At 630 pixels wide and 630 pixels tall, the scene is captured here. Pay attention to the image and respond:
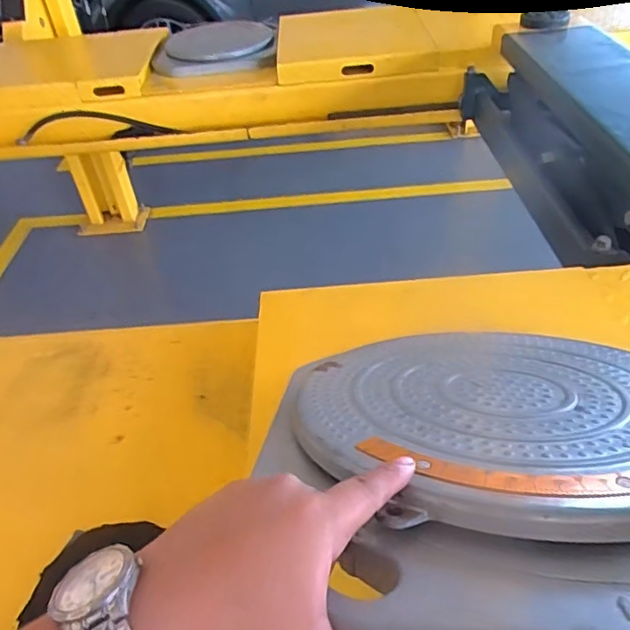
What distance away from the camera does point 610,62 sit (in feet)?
3.707

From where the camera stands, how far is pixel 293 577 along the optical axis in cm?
24.5

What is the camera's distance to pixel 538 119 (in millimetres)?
1161

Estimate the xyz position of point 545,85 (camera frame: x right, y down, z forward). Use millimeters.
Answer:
(470, -468, 1129)

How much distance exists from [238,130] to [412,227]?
1.527 metres

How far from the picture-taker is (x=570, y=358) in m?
0.505

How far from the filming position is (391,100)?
1506 millimetres

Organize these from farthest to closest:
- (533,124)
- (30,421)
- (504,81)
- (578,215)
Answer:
(504,81)
(533,124)
(578,215)
(30,421)

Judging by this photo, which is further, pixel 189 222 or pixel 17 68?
pixel 189 222

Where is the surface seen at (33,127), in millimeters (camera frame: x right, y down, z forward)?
(-780, -521, 1536)

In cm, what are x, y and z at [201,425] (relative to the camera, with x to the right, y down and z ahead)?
(-13.5, 13.1, 65.7)

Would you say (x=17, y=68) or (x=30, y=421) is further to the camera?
(x=17, y=68)

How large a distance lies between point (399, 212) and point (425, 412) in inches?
100.02

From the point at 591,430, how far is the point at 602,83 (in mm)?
923

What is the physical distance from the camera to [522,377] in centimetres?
46.6

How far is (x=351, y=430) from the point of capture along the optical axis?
38.9 centimetres

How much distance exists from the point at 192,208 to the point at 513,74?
1933 millimetres

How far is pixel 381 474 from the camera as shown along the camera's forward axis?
0.997 ft

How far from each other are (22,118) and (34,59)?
59.4cm

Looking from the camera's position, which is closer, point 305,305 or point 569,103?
point 305,305

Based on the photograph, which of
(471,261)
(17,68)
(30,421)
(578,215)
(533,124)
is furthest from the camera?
(471,261)

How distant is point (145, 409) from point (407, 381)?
36.1 cm

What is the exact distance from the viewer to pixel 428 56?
142.8cm
